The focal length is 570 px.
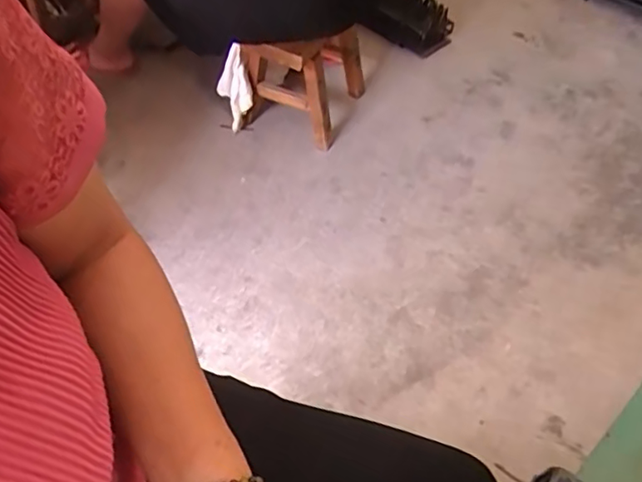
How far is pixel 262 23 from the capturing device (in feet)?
4.146

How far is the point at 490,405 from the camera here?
109.9cm

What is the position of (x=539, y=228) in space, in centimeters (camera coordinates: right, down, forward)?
(52.2, -2.9, 135.9)

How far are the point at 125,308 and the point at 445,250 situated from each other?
104.0 centimetres

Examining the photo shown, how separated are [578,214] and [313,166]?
691 mm

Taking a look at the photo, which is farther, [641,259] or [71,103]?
[641,259]

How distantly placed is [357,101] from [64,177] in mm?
1494

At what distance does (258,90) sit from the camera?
1.528 metres

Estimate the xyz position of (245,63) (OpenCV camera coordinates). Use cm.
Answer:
(-19.5, -46.0, 147.3)

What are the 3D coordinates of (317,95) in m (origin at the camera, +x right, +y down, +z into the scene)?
(-0.010, -0.377, 1.466)

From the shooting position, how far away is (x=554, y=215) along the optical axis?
1467mm

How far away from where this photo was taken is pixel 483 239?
1.340 metres

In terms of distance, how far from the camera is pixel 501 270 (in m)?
1.288

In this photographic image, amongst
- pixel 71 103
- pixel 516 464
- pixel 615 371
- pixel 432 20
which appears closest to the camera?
pixel 71 103

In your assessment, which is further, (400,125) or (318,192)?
(400,125)

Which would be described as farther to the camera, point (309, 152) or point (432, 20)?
point (432, 20)

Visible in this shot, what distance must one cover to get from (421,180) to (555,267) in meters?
0.383

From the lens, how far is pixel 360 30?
182.5cm

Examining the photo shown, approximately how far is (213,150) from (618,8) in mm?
1560

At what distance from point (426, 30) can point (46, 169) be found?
166.2cm

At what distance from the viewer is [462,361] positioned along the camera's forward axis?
1.140 m

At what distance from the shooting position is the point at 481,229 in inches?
53.57

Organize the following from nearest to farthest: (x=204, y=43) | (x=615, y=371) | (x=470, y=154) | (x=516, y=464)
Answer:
(x=516, y=464) → (x=615, y=371) → (x=204, y=43) → (x=470, y=154)
